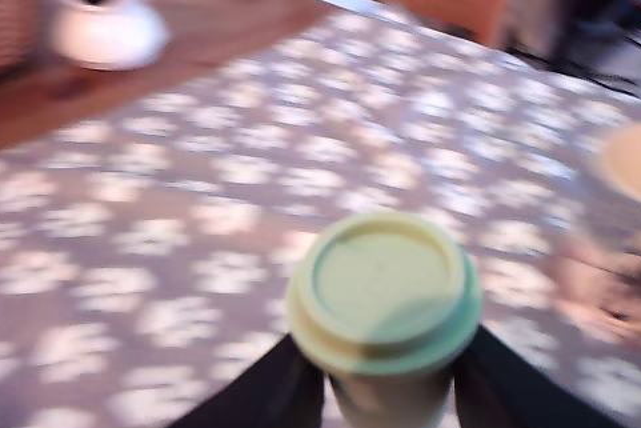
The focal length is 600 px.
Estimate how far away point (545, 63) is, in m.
1.259
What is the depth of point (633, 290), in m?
0.299
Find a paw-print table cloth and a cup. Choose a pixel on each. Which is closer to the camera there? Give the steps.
Paw-print table cloth: pixel (115, 255), depth: about 33.3 cm
Cup: pixel (385, 292), depth: about 10.2 cm
Comparison: 10.2 < 33.3
Answer: cup
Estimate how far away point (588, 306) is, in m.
0.319
